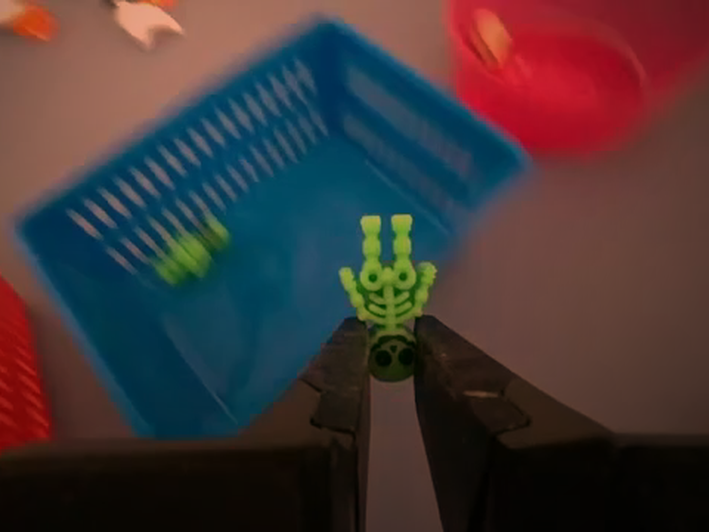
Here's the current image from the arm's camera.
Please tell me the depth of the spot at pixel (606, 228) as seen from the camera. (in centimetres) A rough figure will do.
22 centimeters
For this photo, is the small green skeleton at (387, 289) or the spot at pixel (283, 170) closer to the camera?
The small green skeleton at (387, 289)
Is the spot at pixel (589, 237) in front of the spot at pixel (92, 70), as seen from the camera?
Yes
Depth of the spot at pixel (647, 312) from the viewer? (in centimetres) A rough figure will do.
20 centimeters
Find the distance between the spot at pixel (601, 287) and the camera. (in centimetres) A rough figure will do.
20 centimeters
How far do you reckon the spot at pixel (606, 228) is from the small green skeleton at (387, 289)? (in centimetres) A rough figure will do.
16 centimeters
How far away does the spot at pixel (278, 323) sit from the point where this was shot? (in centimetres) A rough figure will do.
20 centimeters
